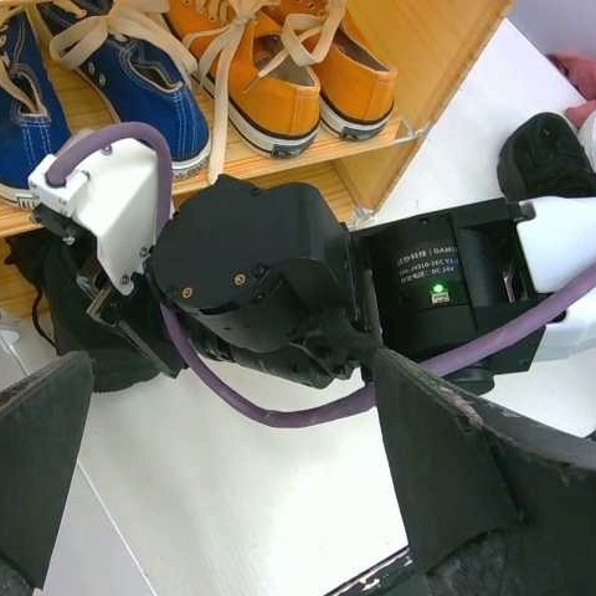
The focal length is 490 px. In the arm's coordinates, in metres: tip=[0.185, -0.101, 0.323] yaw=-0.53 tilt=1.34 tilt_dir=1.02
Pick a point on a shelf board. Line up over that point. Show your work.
Shelf board: at (13, 292)
Spot straight below the gripper: (193, 476)
Gap right in the picture ≈ -0.181 m
Gap up in the picture ≈ 0.164 m
Picture right, in the arm's axes = (cos(yaw), sin(yaw)) = (cos(-0.53), sin(-0.53)) = (0.863, -0.506)
Picture up, in the arm's axes = (-sin(yaw), cos(yaw)) = (0.506, 0.863)
Move = gap right × picture right + gap up × picture up = -0.181 × (0.863, -0.506) + 0.164 × (0.506, 0.863) = (-0.073, 0.233) m
Goal = tip + move = (0.185, -0.101) + (-0.073, 0.233) = (0.112, 0.132) m
Distance to move = √((-0.073)² + 0.233²) = 0.244 m
Lined up to begin with (within 0.02 m)? 0.244 ≥ 0.02, so no
